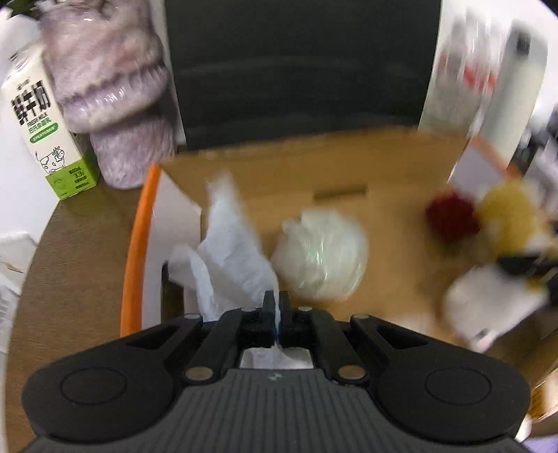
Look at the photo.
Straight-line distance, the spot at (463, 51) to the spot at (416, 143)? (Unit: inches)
8.7 in

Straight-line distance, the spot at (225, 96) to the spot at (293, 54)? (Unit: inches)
2.9 in

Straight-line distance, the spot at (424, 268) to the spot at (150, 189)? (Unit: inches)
8.8 in

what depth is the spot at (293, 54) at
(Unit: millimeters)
190 mm

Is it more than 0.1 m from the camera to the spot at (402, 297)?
yes

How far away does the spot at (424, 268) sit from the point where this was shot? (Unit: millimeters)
196 mm

